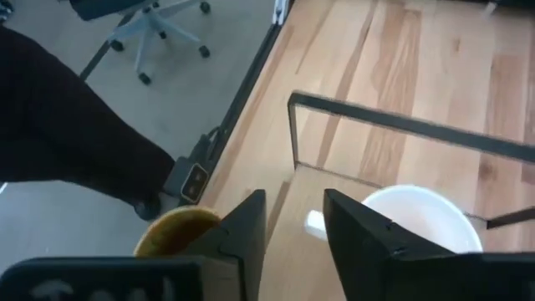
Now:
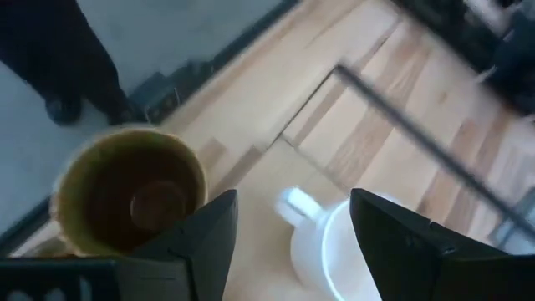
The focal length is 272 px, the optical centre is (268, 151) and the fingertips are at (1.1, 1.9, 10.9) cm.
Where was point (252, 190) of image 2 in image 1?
[290, 222]
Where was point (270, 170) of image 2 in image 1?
[301, 197]
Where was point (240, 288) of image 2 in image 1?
out of view
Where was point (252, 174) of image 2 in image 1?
[286, 206]
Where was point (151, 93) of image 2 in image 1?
[182, 175]
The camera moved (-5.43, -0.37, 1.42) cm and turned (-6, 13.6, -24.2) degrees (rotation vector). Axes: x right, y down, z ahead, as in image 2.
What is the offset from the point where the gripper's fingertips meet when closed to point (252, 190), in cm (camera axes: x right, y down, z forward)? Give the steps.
Same point in image 1: (290, 222)
Lens distortion: small
Without the rotation = (290, 222) rotated by (6, -13.6, 24.2) degrees = (202, 183)
Disparity in x = 202 - 252 = -50 px
Pixels from centre = 202 - 268 = -66 px
Depth = (focal length · move right - pixels from centre · move ahead) / disparity = (272 · (-5.43) - (-66) · 1.42) / (-50) = (-1476.96 - (-93.72)) / (-50) = -1383.24 / (-50) = 27.7 cm
Right of the camera = (x - centre x) · depth / focal length = (252 - 268) · 27.7 / 272 = -1.6 cm
Down from the camera = (y - centre y) · depth / focal length = (190 - 151) · 27.7 / 272 = 4.0 cm
From the fingertips = (right, down, depth) - fingertips = (-1.6, 4.0, 27.7) - (1.1, 1.9, 10.9) = (-2.7, 2.1, 16.8) cm
Is that point where the fingertips would close? no
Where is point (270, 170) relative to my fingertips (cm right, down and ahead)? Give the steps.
Same point in image 1: (301, 197)
Lens distortion: small
Without the rotation = (301, 197) rotated by (6, -13.6, 24.2) degrees = (222, 165)
Disparity in x = 222 - 270 = -48 px
Pixels from centre = 222 - 268 = -46 px
Depth = (focal length · move right - pixels from centre · move ahead) / disparity = (272 · (-5.43) - (-46) · 1.42) / (-48) = (-1476.96 - (-65.32)) / (-48) = -1411.64 / (-48) = 29.4 cm
Right of the camera = (x - centre x) · depth / focal length = (270 - 268) · 29.4 / 272 = 0.2 cm
Down from the camera = (y - centre y) · depth / focal length = (170 - 151) · 29.4 / 272 = 2.1 cm
From the fingertips = (right, down, depth) - fingertips = (0.2, 2.1, 29.4) - (1.1, 1.9, 10.9) = (-0.9, 0.2, 18.5) cm
Is that point where the fingertips would close? no
